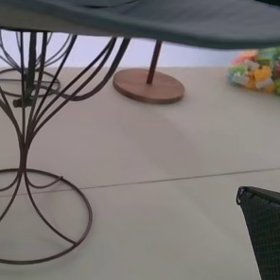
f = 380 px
What distance separates the spot at pixel (0, 227) from the camera? A rough figure will do. Tell me briefly.
Roughly 32 centimetres from the viewpoint.
What distance separates the spot at pixel (26, 220) from the camera? A rough figure will do. Tell me briefly.
Roughly 34 centimetres from the viewpoint.
What distance separates the spot at pixel (257, 224) from the camera? A rough figure will do. Tell me briefly.
Roughly 10 centimetres from the viewpoint.
